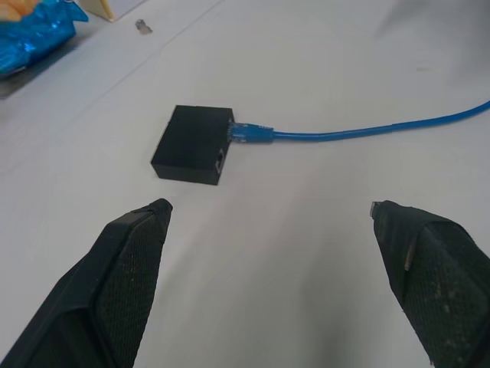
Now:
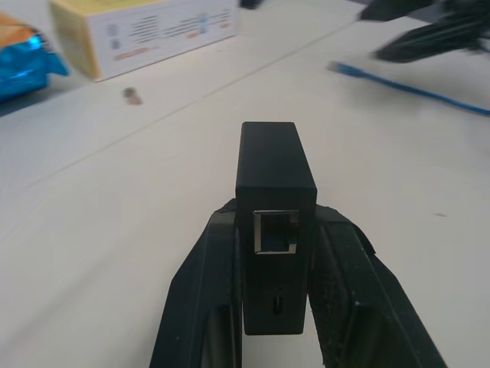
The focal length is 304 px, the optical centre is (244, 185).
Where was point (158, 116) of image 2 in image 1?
[167, 39]
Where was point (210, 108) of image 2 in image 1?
[210, 22]
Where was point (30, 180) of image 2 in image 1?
[83, 106]
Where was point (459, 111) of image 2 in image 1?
out of view
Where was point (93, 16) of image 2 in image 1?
out of view
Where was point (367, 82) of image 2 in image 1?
out of view
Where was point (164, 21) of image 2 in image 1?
out of view
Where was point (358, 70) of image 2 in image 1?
out of view
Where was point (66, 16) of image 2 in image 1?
out of view
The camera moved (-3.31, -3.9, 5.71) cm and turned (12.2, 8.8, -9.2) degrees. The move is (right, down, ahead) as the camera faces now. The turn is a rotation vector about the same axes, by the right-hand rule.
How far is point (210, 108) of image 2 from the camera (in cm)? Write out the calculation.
In image 1: (210, 22)
Lens distortion: small
Without the rotation = (210, 22) rotated by (-12.2, -8.8, 9.2) degrees = (187, 89)
Shift in x = 187 - 210 = -23 px
Pixels from centre = 187 - 244 = -57 px
Depth = (focal length * move right - pixels from centre * move ahead) / shift = (304 * (-3.31) - (-57) * 5.71) / (-23) = (-1006.24 - (-325.47)) / (-23) = -680.77 / (-23) = 29.6 cm
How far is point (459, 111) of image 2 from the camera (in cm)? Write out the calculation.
In image 1: out of view, so can't triangulate
Depth by eye ~ 32.1 cm
